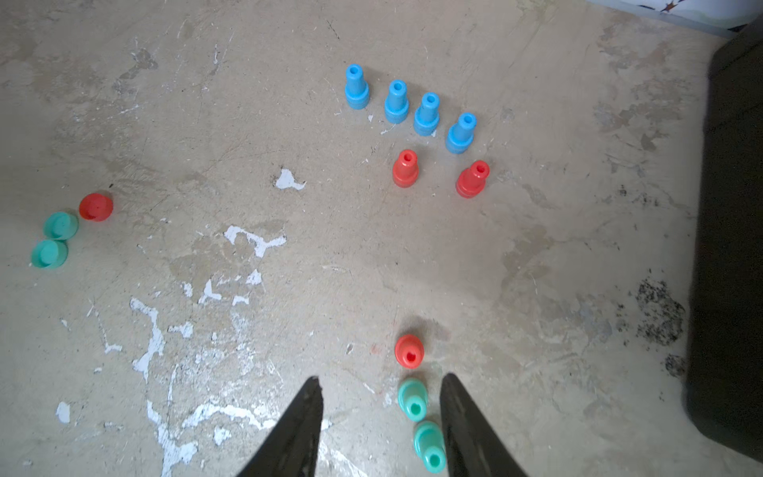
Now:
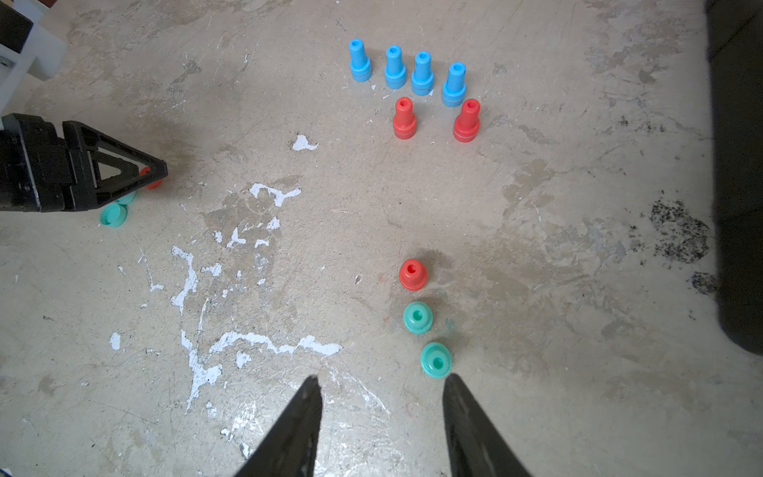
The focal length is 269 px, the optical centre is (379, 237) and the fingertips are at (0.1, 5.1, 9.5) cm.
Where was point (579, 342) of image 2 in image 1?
[563, 420]
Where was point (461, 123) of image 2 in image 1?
[466, 181]
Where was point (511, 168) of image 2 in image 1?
[512, 232]
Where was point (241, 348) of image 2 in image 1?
[219, 423]
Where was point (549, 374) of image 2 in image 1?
[534, 452]
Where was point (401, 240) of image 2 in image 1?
[396, 306]
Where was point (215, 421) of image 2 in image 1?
out of view
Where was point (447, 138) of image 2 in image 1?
[449, 190]
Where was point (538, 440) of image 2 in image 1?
out of view
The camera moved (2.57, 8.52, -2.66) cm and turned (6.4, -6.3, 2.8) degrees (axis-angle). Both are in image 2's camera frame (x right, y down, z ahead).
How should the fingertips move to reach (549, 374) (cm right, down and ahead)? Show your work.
Same point in image 1: (534, 452)
Lens distortion: small
Without the rotation = (534, 452) rotated by (-6.4, 6.3, -2.8) degrees = (610, 517)
Parallax in y = 517 - 374 = 143 px
Pixels from centre = 517 - 237 = 280 px
Depth = (focal length * move down - pixels from centre * move ahead) / parallax = (269 * 8.52 - 280 * (-2.66)) / 143 = (2291.88 - (-744.8)) / 143 = 3036.68 / 143 = 21.2 cm
Right of the camera ≈ 13.4 cm
Down from the camera ≈ 10.2 cm
Offset = (right, down, depth) - fingertips = (13.4, 10.2, 21.2) - (0.1, 5.1, 9.5) = (13.3, 5.1, 11.7) cm
Is that point where the fingertips would close? no
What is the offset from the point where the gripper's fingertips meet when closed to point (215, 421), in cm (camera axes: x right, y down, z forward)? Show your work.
Same point in image 1: out of view, so can't triangulate
Estimated depth ≈ 24.1 cm
Right of the camera ≈ -14.8 cm
Down from the camera ≈ 15.4 cm
Offset = (right, down, depth) - fingertips = (-14.8, 15.4, 24.1) - (0.1, 5.1, 9.5) = (-14.9, 10.3, 14.6) cm
Is that point where the fingertips would close? no
